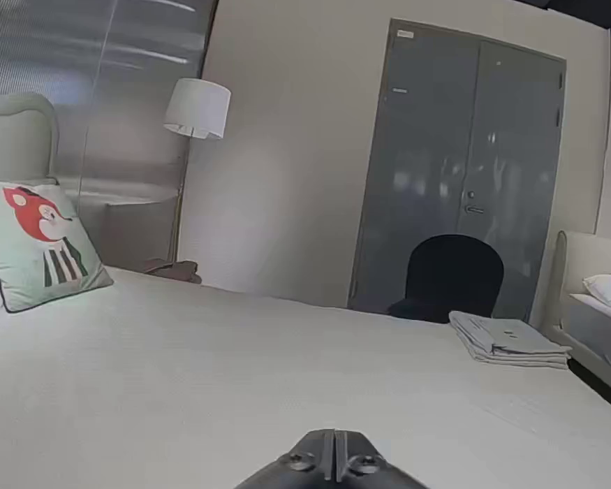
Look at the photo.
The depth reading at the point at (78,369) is 0.6 metres.
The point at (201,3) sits 2.6 metres from the camera.
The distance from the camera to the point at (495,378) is 0.8 metres.
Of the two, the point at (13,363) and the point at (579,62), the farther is the point at (579,62).
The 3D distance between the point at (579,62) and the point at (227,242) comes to 3.2 metres.
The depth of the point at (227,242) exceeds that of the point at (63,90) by 1.5 metres.
